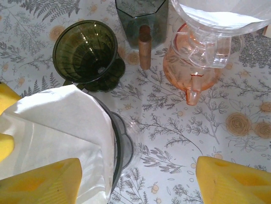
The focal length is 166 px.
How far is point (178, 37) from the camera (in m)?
0.229
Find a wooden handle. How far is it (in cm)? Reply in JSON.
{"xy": [144, 47], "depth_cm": 23.8}
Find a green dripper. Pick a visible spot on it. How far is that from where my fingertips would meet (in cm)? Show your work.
Where the fingertips would meet: pixel (138, 165), depth ≈ 9.3 cm
Green dripper: pixel (87, 51), depth ≈ 30.2 cm
Ahead = object depth - fingertip depth = 30.2 - 9.3 = 20.9 cm
Right of the fingertips ≈ -9.2 cm
Down from the fingertips ≈ -12.8 cm
Distance = √(ahead² + right² + down²) = √(20.9² + (-9.2)² + (-12.8)²) = 26.2 cm
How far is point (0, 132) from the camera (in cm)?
13.2
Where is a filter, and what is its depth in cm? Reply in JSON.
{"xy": [55, 123], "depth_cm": 14.8}
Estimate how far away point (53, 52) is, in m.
0.259
